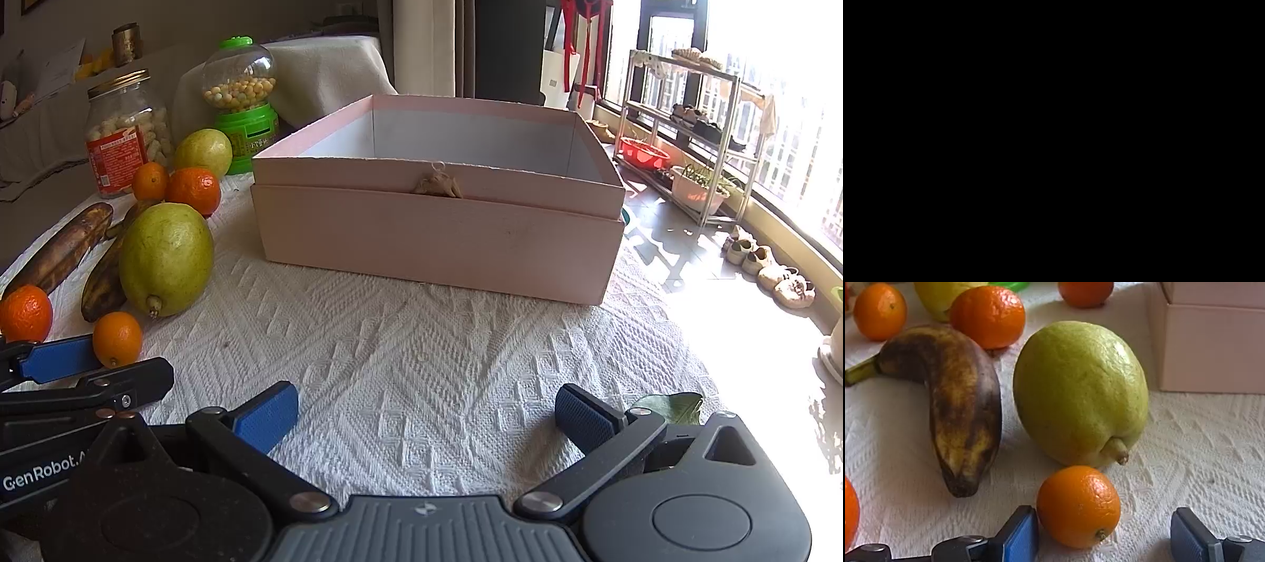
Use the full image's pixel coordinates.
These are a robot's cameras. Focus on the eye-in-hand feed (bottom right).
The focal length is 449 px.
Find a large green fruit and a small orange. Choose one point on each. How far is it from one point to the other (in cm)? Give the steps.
Large green fruit: pixel (1080, 392), depth ~ 16.9 cm
Small orange: pixel (1079, 508), depth ~ 15.0 cm
Difference in the image plane ~ 4.0 cm
Depth difference = 16.9 - 15.0 = 1.9 cm
Distance = sqrt(difference in the image plane**2 + depth difference**2) = sqrt(4.0**2 + 1.9**2) = 4.4 cm
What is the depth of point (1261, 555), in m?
0.09
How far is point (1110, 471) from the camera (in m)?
0.20
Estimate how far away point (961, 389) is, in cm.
19.4
